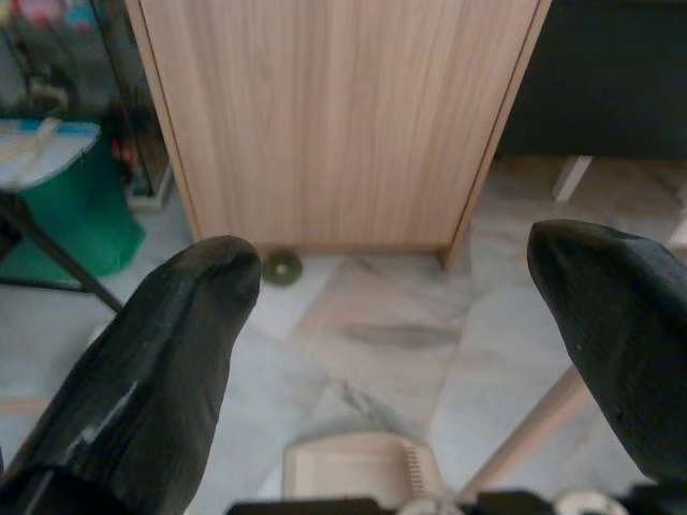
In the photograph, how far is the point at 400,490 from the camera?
0.677m

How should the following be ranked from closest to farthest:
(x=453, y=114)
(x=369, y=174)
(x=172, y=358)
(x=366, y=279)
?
(x=172, y=358)
(x=453, y=114)
(x=369, y=174)
(x=366, y=279)

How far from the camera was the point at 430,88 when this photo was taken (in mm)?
690

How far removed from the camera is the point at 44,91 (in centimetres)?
101.9

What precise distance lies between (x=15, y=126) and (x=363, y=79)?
2.404ft

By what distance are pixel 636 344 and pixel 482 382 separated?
834mm

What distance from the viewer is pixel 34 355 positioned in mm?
824

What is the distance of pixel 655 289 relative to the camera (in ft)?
0.218

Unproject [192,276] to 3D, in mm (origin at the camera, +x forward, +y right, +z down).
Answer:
(72, -25, 3)

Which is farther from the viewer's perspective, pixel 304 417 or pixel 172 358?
pixel 304 417

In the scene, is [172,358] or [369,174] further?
[369,174]

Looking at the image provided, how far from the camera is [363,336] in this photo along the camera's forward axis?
0.884 m

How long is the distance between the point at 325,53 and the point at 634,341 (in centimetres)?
65.5

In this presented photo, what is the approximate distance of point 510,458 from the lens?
1.266 ft

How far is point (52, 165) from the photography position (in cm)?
81.2

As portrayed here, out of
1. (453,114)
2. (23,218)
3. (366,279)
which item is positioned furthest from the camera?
(366,279)

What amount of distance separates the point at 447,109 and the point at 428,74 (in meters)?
0.073

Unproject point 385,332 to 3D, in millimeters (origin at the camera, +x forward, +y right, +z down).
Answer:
(893, 86, 157)

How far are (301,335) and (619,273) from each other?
32.66 inches

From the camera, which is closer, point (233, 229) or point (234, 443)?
point (234, 443)

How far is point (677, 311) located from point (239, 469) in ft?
2.492

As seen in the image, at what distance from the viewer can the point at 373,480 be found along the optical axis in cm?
70.0

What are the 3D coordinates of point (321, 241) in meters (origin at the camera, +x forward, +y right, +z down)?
(0.928, -0.049, -0.030)
